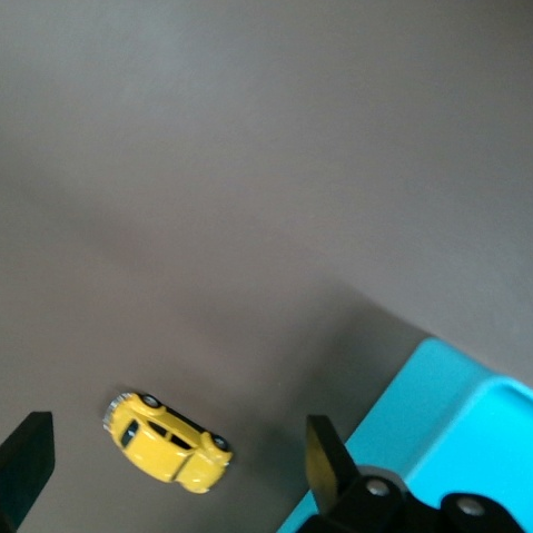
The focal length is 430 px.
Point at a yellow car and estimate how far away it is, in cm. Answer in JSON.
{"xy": [167, 440], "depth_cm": 33.9}
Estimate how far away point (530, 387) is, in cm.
33.5
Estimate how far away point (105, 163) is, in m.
0.335
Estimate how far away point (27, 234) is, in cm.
35.1
